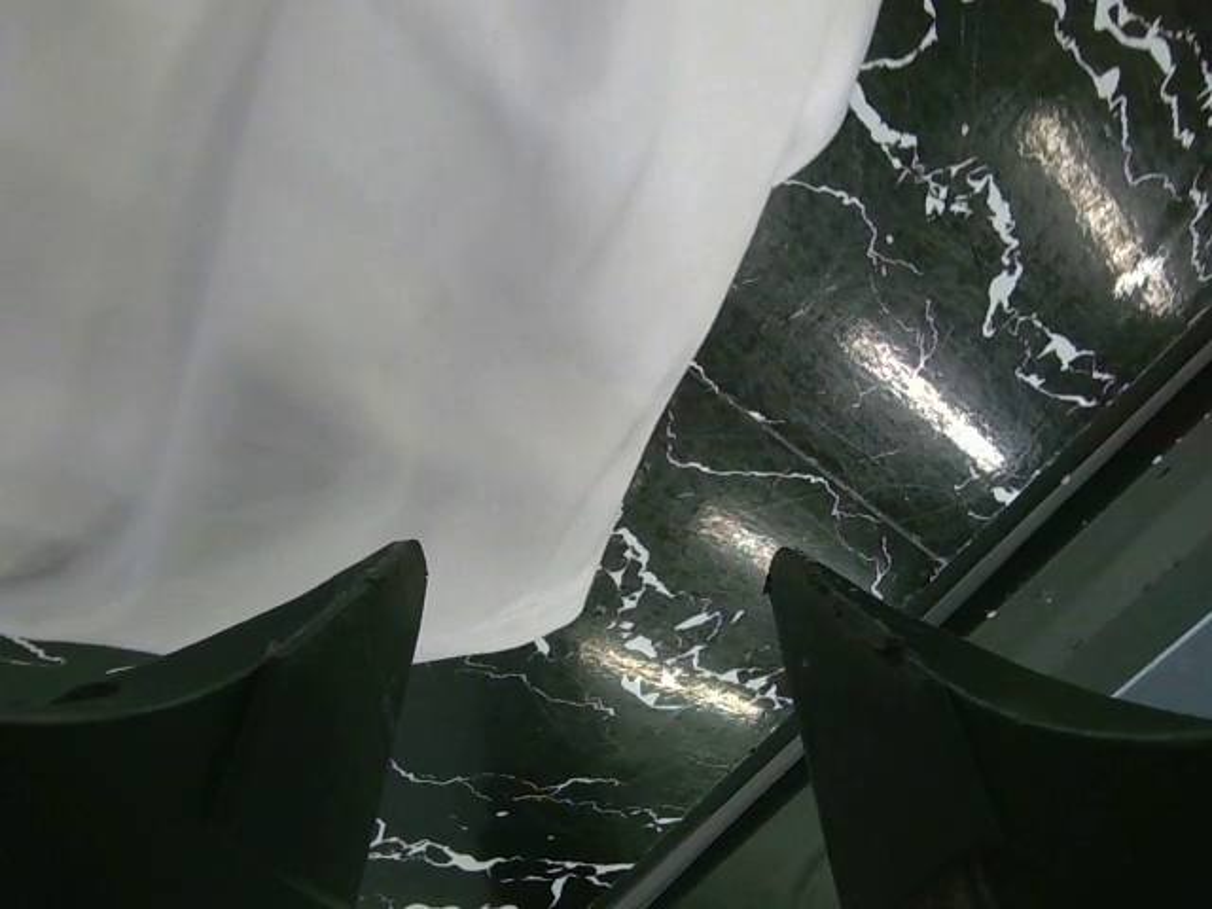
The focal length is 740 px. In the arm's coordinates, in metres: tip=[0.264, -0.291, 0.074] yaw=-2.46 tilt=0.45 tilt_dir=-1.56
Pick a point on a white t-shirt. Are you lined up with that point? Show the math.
White t-shirt: pixel (368, 273)
Going straight down, the gripper lands at: (562, 478)
Error right in the picture ≈ -0.037 m
Error up in the picture ≈ 0.053 m
Picture right, in the arm's axes = (cos(yaw), sin(yaw)) = (cos(-2.46), sin(-2.46)) = (-0.777, -0.630)
Picture up, in the arm's axes = (-sin(yaw), cos(yaw)) = (0.630, -0.777)
Move = error right · picture right + error up · picture up = -0.037 · (-0.777, -0.630) + 0.053 · (0.630, -0.777) = (0.062, -0.018) m
New position = tip + move = (0.264, -0.291) + (0.062, -0.018) = (0.326, -0.309) m
Distance to move = √(0.062² + (-0.018)²) = 0.065 m
Lined up (within 0.02 m)? 0.065 ≥ 0.02, so no
